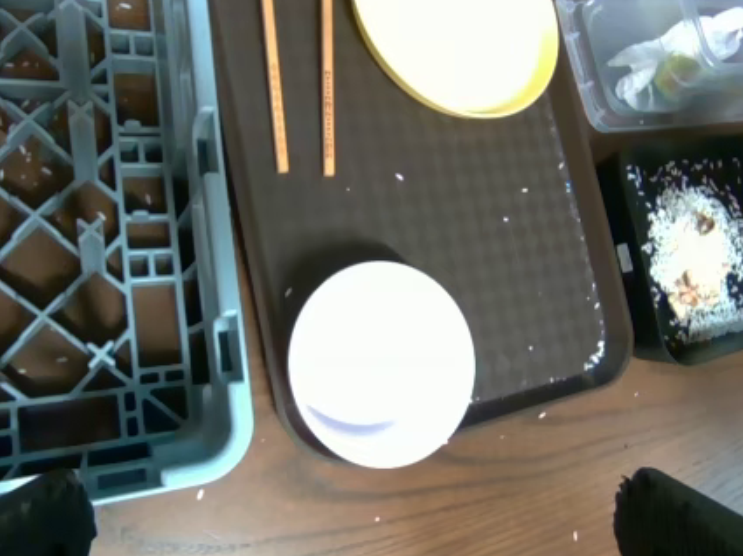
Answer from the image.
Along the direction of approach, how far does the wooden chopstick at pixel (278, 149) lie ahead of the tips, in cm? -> About 30.6 centimetres along the axis.
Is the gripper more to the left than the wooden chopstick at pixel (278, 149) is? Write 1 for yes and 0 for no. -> 0
